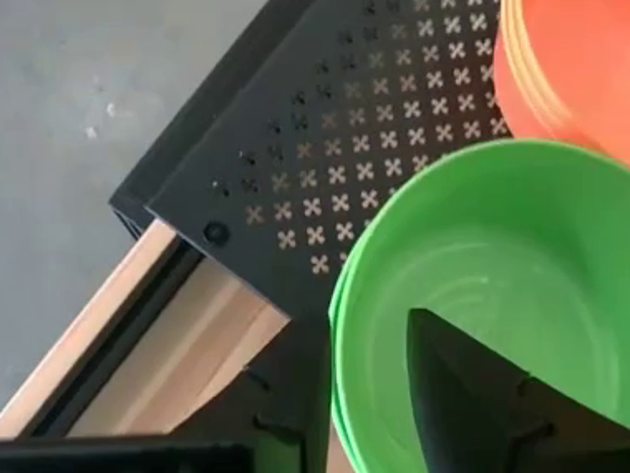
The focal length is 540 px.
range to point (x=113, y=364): 357 millimetres
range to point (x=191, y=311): 363 millimetres
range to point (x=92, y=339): 354 millimetres
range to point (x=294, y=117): 217 millimetres
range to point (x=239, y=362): 357 millimetres
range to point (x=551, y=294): 179 millimetres
